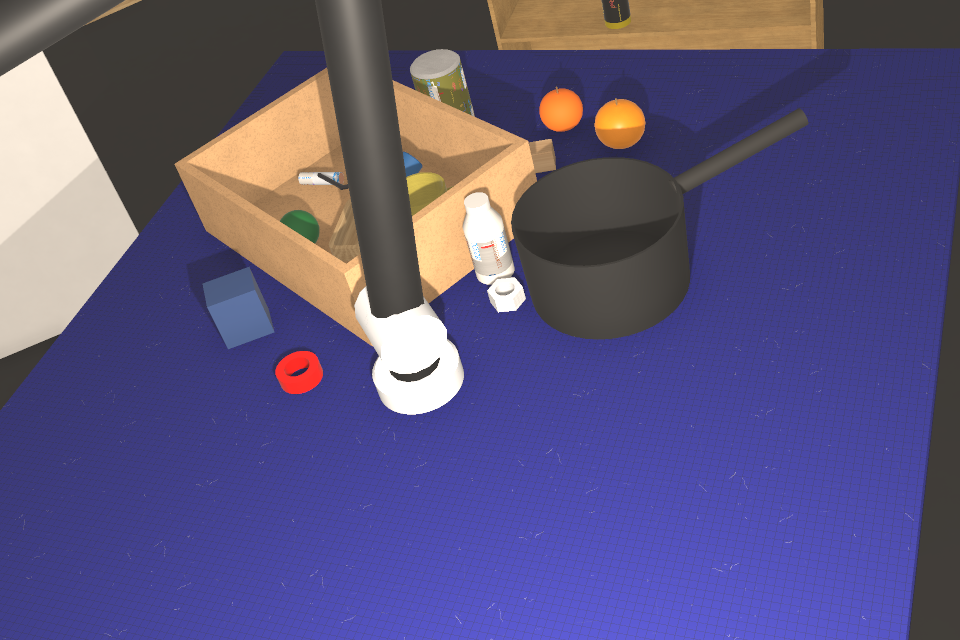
> How much greater is the camera distance to the spot at (319, 115) than to the pot near (612, 229)? [feet] Number only.
0.8
> Tell me which of the spot at (193, 183) and the spot at (59, 255) is more distant from the lens.
spot at (59, 255)
> How far from the camera would you say the block near (238, 308) is? [feet] Number only.
4.8
> How much distance separates the camera from the nut near (502, 297)? [feet] Number only.
4.7
> The spot at (639, 229) closer than 6 ft to the lens?
yes
> Is the spot at (243, 299) in excess of 2.2 ft from the lens?
yes
> How far does the camera sit from the spot at (246, 242)? [feet] Number only.
5.2
> Distance, the pot near (612, 229) to the spot at (193, 183)? [feet] Number only.
1.9
